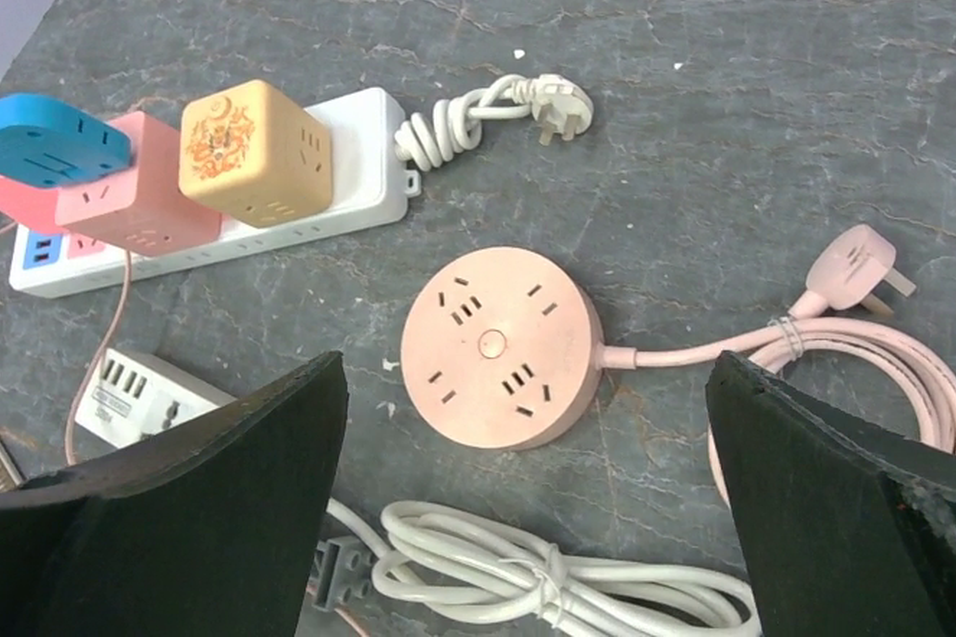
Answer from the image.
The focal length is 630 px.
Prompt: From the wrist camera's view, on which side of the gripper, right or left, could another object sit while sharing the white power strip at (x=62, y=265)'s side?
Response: left

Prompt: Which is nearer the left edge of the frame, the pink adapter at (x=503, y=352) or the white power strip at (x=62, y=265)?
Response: the white power strip

